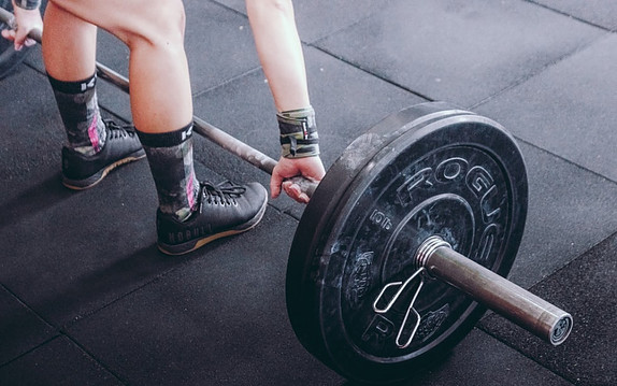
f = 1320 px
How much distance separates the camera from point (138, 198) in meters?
2.96 metres
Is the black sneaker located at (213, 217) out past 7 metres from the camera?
nope
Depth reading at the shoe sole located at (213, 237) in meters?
2.81 metres
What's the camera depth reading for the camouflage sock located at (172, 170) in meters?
2.64 metres
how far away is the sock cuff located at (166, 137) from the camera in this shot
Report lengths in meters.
2.57 metres
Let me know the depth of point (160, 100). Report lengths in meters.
2.52 metres
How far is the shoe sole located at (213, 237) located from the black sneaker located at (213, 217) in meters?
0.06 metres
